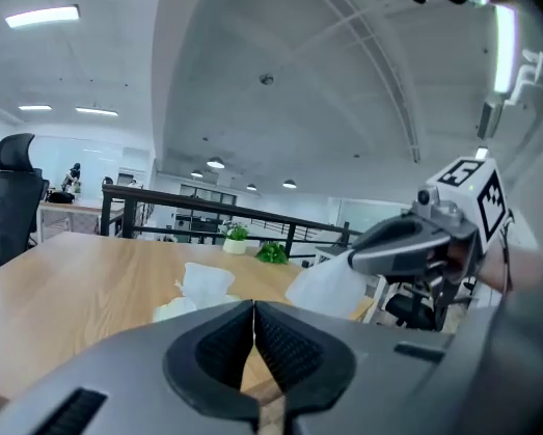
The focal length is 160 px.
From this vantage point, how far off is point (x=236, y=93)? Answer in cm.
277 centimeters
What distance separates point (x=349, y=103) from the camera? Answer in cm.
271 centimeters
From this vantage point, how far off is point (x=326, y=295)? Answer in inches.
6 inches
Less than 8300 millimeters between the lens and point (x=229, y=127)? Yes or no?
yes
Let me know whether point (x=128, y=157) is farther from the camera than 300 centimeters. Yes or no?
yes
